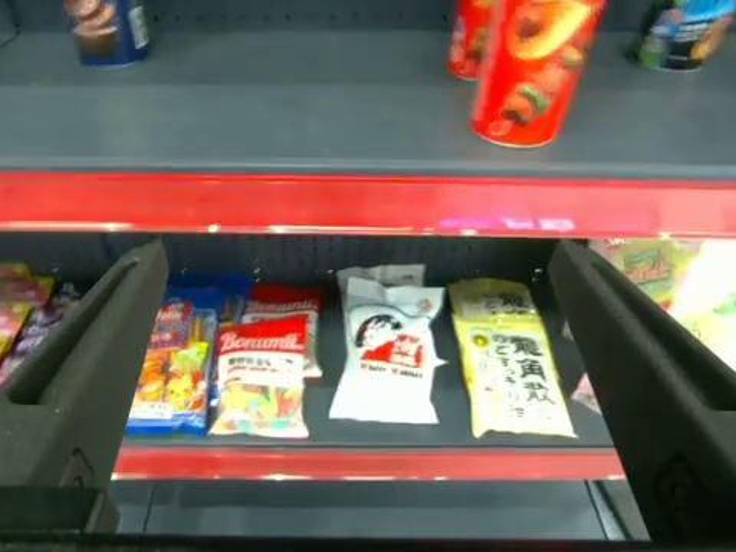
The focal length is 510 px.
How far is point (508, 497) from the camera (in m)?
0.980
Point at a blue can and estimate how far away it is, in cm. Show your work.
Position in the image: (109, 23)
Opposite edges: (72, 32), (147, 32)
Size in pixels = 147 - 72 = 75 px
Actual size: about 6.6 cm
Depth = focal length * actual size / size in pixels = 510 * 6.6 / 75 = 44.9 cm
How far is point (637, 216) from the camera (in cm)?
35.5
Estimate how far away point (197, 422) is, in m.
0.637
